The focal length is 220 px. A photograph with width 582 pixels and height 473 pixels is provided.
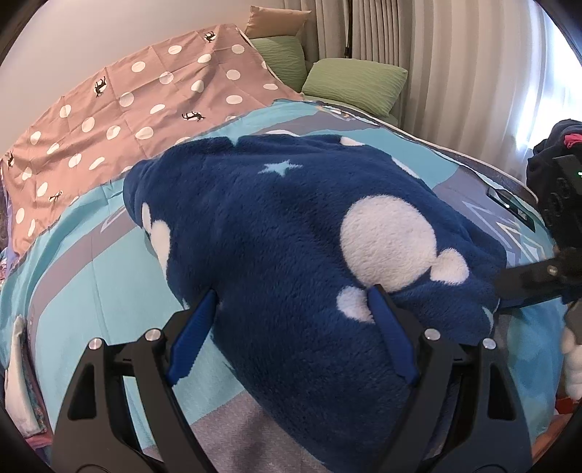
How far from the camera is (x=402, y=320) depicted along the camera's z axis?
0.254 feet

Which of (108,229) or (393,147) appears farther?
(393,147)

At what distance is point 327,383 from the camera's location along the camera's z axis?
75mm

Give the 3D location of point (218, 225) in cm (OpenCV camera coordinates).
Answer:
(-3.8, -0.3, 11.3)

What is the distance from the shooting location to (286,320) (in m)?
0.09

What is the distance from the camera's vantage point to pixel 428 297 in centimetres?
9.2

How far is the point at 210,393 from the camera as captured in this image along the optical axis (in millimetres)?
114

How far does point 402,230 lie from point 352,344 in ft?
0.21

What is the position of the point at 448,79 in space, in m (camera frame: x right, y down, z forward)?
(0.789, -0.766, 0.722)

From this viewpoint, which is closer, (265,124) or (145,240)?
(145,240)

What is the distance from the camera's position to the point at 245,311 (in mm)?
99

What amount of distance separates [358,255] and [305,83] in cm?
132.0

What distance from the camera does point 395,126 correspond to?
961 mm

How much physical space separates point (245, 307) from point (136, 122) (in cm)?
90.3

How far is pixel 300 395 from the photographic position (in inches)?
3.03

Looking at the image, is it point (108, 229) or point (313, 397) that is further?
point (108, 229)

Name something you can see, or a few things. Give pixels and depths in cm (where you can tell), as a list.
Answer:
- curtain [455, 73]
- navy fleece garment [276, 226]: 10.9 cm
- pink polka-dot sheet [120, 106]: 62.4 cm

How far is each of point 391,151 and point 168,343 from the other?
0.49 meters
